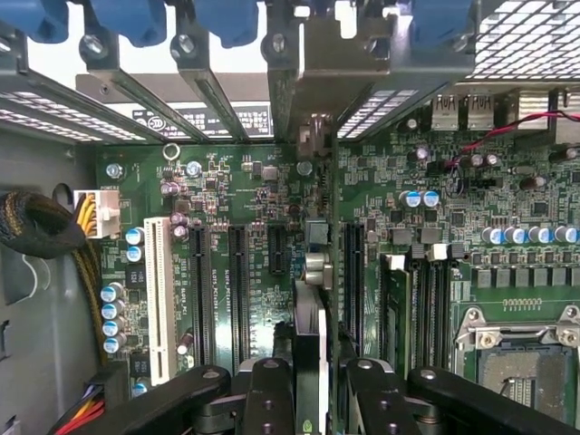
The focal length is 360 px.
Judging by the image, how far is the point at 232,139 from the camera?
0.18 metres

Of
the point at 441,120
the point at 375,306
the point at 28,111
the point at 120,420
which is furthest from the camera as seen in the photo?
the point at 375,306

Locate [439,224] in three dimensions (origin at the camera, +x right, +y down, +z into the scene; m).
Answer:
(0.081, 0.001, 0.192)

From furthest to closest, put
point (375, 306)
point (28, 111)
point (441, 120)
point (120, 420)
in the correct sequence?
1. point (375, 306)
2. point (441, 120)
3. point (28, 111)
4. point (120, 420)

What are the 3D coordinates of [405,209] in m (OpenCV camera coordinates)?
(0.062, -0.006, 0.192)

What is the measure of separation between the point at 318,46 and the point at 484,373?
0.20 meters

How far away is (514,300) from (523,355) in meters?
0.03

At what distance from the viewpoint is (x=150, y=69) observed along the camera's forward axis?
0.08 meters

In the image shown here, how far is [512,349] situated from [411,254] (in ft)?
0.28

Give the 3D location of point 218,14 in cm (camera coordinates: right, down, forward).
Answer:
(-1.4, -4.1, 6.9)

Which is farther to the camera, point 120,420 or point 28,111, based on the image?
point 28,111

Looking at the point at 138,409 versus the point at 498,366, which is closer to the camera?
the point at 138,409

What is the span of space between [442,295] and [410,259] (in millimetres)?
34

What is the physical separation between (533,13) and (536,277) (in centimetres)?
14.5

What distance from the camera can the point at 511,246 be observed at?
194 millimetres

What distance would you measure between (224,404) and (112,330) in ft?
0.39

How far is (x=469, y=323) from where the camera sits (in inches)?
7.73

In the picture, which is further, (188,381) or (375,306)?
(375,306)

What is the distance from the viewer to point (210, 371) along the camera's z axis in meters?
0.10

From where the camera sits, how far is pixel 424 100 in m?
0.11

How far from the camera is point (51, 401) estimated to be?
0.523 feet

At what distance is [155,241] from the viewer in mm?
180

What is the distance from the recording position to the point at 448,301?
19.2 cm
